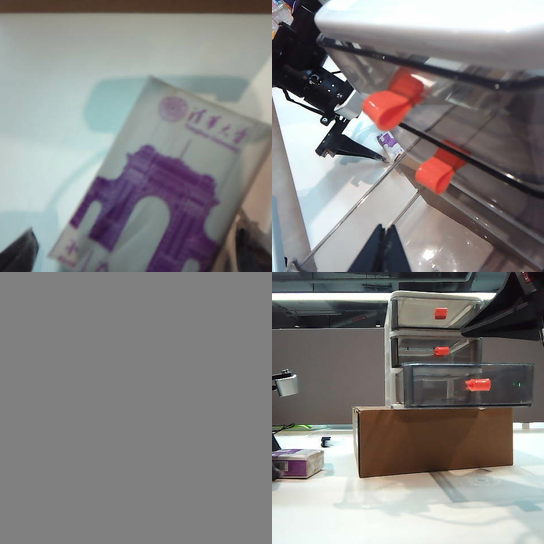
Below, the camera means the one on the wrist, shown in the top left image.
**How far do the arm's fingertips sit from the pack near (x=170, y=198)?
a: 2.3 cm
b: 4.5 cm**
a

